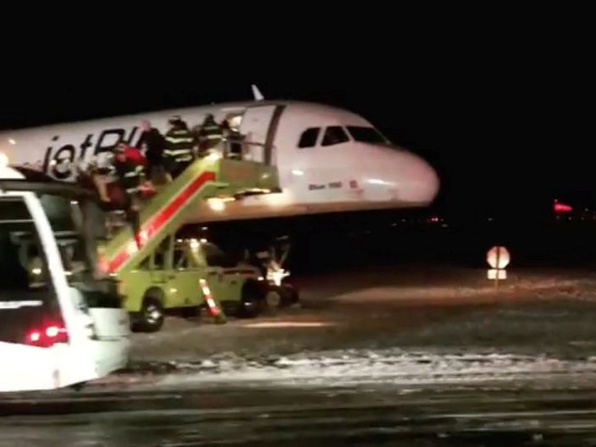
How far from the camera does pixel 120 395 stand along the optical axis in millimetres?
14335

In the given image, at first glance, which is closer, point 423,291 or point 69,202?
point 69,202

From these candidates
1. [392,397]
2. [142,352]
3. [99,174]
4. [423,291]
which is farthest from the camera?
[423,291]

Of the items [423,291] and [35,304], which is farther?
[423,291]

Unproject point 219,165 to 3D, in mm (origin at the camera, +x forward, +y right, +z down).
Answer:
(23859, -1405, -1035)

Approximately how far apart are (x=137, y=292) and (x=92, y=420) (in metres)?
9.98

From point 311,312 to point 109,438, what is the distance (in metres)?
14.8

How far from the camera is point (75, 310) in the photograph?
38.7ft

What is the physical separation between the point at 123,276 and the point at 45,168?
34.1 feet

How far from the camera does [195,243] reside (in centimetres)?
2462

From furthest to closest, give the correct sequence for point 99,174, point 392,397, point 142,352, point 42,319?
point 99,174 > point 142,352 > point 392,397 > point 42,319

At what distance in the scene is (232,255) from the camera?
26.3 m

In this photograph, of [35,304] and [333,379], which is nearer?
[35,304]

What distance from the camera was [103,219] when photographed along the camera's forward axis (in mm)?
15257

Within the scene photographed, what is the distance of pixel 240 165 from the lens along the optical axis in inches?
961

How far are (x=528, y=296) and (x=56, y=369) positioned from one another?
61.6 feet

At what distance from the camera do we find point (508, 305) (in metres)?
26.3

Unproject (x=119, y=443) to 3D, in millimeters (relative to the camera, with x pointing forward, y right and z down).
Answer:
(10804, -1450, 1789)

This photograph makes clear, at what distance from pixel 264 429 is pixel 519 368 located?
5.82 metres

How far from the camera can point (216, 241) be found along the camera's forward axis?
33656 mm

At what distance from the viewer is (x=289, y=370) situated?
54.0 ft

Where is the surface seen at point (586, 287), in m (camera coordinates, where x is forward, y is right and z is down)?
(31.81, 6.91, 1.54)

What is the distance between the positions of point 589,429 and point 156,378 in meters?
6.23
